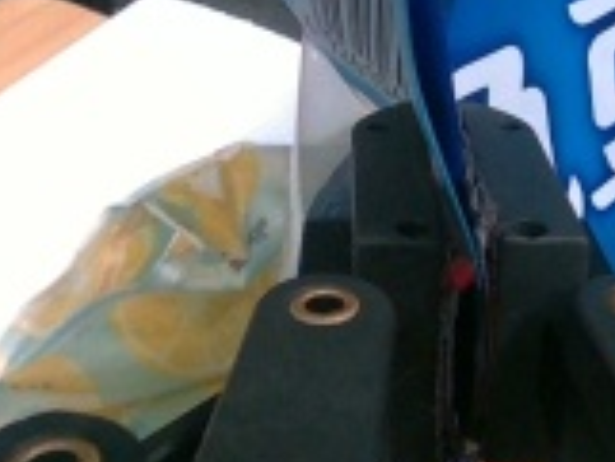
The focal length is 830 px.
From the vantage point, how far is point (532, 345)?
82mm

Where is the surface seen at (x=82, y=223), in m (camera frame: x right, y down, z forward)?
(-0.093, -0.004, 0.353)

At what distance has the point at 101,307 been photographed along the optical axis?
10.33 inches

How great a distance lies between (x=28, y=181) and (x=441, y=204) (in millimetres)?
311

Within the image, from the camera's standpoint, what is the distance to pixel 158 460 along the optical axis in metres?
0.065

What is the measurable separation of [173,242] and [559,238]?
0.655 ft

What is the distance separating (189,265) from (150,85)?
18.3 cm

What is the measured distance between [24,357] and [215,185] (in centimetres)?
7.7

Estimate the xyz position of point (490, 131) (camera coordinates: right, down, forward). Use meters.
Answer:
(0.022, -0.012, 0.096)

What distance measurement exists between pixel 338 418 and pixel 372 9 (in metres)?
0.067

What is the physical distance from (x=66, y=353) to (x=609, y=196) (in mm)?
171

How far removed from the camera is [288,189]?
26.3cm

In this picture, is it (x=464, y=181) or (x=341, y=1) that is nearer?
(x=464, y=181)

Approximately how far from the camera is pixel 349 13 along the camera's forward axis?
0.125m

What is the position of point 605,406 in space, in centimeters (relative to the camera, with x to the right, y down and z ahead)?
(2.4, 1.4, 6.7)

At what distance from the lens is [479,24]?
4.08 inches

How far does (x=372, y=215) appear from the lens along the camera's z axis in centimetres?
8.7

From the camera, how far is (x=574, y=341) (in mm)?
73

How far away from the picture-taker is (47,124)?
393 millimetres
